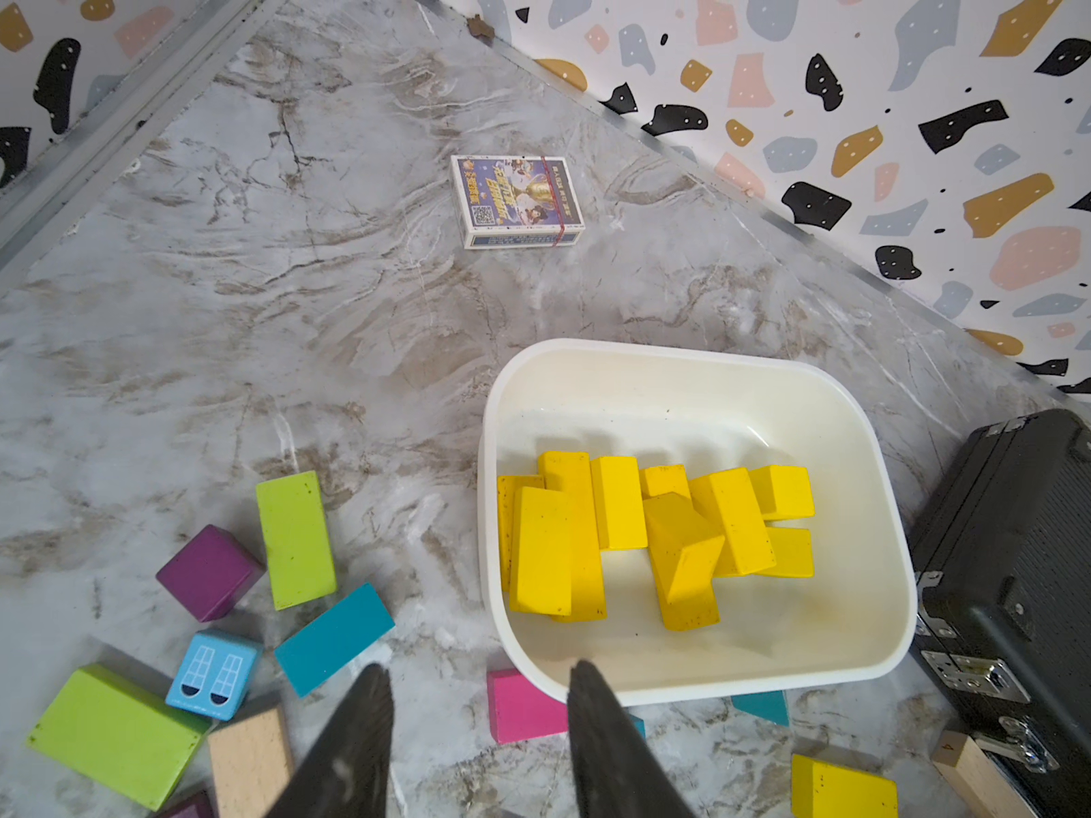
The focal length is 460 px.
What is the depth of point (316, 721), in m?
0.221
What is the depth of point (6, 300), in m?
0.239
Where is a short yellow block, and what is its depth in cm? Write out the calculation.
Location: (542, 515)
Edge pixels: (514, 549), (570, 552)
Span in the image = sqrt((570 - 514)^2 + (552 - 549)^2) = 56 px
Actual span: about 3.0 cm
Distance from the camera = focal length * actual span / span in the image = 460 * 3.0 / 56 = 24.6 cm
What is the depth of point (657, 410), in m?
0.305
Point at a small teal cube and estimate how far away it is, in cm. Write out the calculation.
Location: (211, 686)
Edge pixels: (182, 662), (247, 686)
Span in the image = sqrt((247 - 182)^2 + (686 - 662)^2) = 69 px
Actual span: about 3.0 cm
Distance from the camera = focal length * actual span / span in the image = 460 * 3.0 / 69 = 20.0 cm
